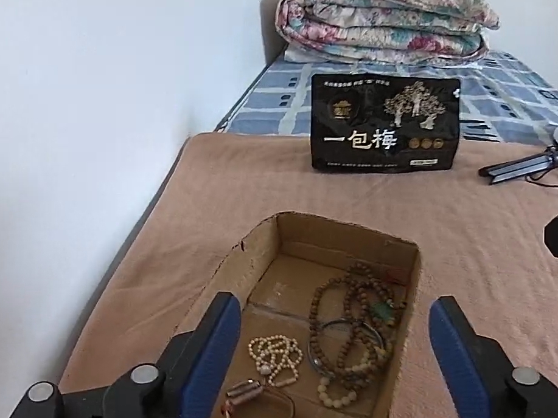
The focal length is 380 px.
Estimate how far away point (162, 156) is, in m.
0.564
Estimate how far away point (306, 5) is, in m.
1.066
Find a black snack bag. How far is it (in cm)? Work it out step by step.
Position in the image: (369, 122)
Edge pixels: (384, 172), (385, 75)
Apparent span = √((385 − 384)² + (172 − 75)²) = 97 px
Real span ≈ 15.1 cm
Distance from the camera = focal length × real span / apparent span = 380 × 15.1 / 97 = 59.2 cm
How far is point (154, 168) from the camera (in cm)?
54.0
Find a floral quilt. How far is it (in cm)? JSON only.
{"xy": [383, 15], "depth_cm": 109.7}
